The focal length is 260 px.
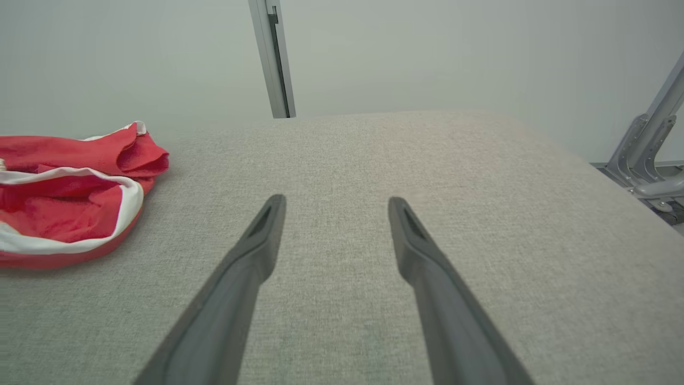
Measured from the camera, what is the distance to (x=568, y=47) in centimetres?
59.2

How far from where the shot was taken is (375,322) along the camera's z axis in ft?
0.506

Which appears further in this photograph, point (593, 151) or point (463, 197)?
point (593, 151)

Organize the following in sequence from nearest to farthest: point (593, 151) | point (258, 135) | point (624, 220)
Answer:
point (624, 220) < point (258, 135) < point (593, 151)

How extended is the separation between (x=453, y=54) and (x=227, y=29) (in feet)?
1.725

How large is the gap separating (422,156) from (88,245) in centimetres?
30.8

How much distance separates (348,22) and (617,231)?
589 millimetres

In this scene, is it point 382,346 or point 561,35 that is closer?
point 382,346

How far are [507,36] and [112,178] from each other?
0.768m

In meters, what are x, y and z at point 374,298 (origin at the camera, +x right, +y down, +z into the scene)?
(0.022, 0.069, 0.165)

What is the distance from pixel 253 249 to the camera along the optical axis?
0.258 feet

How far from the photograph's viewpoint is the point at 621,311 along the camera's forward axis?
150mm

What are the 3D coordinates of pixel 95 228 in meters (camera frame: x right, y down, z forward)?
(-0.188, 0.029, 0.193)

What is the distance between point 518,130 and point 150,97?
2.692 ft

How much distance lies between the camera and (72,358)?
14.3 cm

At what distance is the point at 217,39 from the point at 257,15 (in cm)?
10.9

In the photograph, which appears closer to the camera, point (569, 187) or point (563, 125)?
point (569, 187)

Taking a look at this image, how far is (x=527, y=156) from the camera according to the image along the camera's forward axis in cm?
29.1

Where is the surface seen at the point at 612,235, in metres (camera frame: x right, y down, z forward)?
(0.217, 0.036, 0.197)

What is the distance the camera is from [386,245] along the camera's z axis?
0.645 feet

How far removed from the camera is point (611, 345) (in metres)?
0.137

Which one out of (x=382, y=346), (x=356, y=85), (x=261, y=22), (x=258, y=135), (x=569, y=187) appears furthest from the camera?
(x=356, y=85)

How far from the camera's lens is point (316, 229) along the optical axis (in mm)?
210
